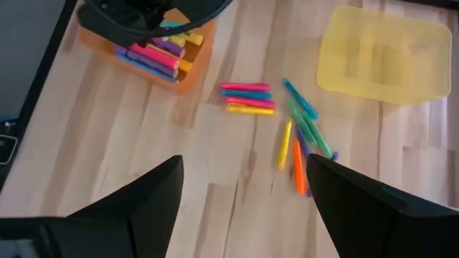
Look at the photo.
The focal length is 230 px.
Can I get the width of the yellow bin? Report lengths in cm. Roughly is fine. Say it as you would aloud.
Fourteen centimetres.

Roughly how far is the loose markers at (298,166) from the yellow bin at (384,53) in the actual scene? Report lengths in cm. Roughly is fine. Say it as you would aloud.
Twenty-seven centimetres.

